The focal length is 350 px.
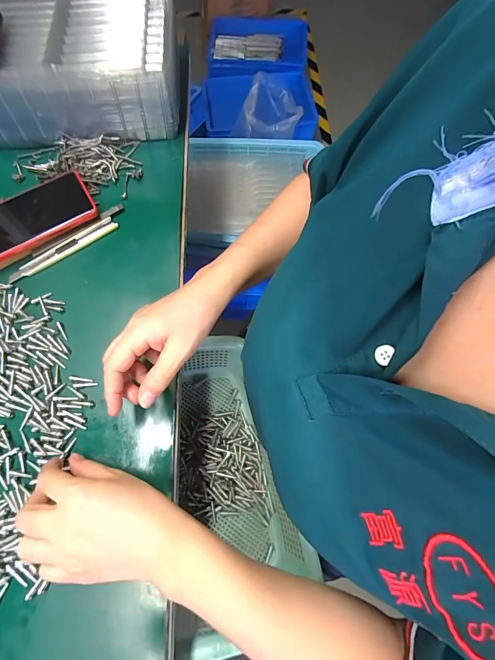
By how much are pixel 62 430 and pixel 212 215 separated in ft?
1.835

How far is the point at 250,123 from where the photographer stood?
3.250 ft

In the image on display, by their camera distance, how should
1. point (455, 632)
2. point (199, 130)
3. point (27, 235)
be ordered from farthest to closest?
point (199, 130), point (27, 235), point (455, 632)

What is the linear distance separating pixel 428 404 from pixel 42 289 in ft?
1.252

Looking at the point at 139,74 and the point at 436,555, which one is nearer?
the point at 436,555

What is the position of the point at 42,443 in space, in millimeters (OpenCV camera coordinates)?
(-200, 109, 315)

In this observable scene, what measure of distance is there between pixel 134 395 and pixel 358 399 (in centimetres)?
18.9

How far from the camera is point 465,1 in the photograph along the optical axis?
19.0cm

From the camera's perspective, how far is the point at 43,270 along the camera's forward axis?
0.375 m

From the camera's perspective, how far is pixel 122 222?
0.411m

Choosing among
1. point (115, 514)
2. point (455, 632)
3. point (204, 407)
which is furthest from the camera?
point (204, 407)

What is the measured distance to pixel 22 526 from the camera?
245mm

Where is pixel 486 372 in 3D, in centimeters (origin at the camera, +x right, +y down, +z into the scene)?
(10.2, 1.8, 17.0)

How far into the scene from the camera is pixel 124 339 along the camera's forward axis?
277 mm

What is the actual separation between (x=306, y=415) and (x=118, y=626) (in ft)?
0.790

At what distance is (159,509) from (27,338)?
231 mm

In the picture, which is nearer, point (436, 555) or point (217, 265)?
point (436, 555)

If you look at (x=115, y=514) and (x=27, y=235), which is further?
(x=27, y=235)

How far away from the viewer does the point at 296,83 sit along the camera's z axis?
50.88 inches

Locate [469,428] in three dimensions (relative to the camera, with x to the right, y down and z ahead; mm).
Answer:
(84, 37, 151)

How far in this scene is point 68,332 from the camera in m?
0.357

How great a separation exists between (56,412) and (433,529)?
31.2 cm

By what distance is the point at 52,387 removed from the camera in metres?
0.333
